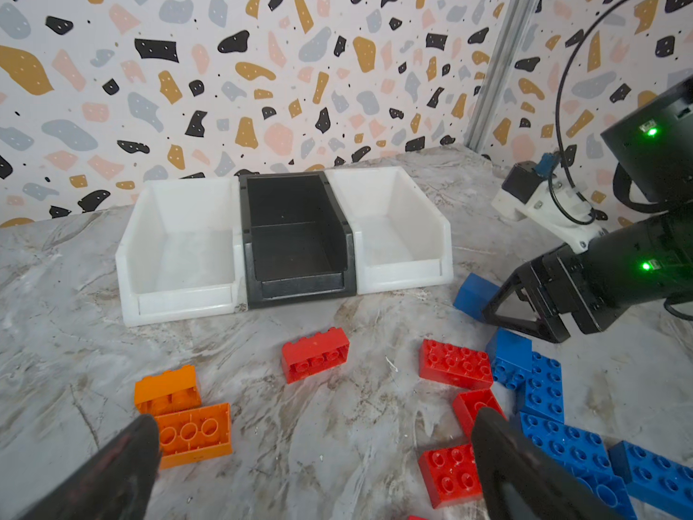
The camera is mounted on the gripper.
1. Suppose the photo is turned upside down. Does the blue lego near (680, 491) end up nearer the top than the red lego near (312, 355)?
yes
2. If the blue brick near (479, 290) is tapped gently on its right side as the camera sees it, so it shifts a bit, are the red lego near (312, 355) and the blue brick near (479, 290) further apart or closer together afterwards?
closer together
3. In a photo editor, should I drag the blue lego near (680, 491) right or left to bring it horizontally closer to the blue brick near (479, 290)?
left
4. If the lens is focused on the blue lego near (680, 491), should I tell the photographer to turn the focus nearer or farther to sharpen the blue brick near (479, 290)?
farther
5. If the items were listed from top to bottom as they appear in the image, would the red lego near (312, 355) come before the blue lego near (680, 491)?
yes
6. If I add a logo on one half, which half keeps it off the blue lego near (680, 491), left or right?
left
